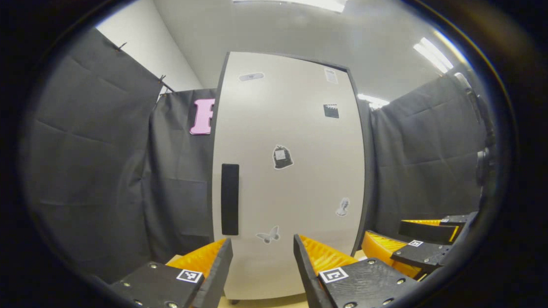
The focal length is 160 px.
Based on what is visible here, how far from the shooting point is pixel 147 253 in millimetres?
608

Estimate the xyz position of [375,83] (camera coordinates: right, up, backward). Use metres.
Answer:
(2.000, 1.532, -2.283)

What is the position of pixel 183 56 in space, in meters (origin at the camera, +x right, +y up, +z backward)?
(-1.469, 1.905, -1.824)

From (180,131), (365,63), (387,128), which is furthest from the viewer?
(365,63)

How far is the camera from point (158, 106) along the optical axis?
3.328ft

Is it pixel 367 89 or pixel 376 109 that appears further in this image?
pixel 367 89

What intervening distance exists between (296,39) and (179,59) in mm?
1832

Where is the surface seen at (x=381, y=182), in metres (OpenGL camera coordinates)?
(1.002, -0.289, -1.180)

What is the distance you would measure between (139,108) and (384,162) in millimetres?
2125

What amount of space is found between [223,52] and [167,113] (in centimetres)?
177.7

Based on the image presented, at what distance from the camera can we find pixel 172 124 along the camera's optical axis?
1.017m

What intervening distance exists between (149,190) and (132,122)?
56.6 cm

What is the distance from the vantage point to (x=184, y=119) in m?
1.058

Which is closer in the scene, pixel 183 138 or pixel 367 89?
pixel 183 138

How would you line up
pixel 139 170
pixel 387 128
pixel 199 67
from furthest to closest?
pixel 199 67, pixel 387 128, pixel 139 170

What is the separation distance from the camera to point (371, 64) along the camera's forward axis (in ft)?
5.944

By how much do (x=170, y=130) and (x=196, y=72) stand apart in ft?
7.548

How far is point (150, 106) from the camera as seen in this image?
93.2 centimetres

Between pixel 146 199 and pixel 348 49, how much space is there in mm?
3058

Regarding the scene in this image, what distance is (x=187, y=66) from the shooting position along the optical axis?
206.4cm

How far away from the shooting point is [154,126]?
3.090 feet

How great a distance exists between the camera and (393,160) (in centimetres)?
109.3

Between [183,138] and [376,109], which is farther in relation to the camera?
[376,109]
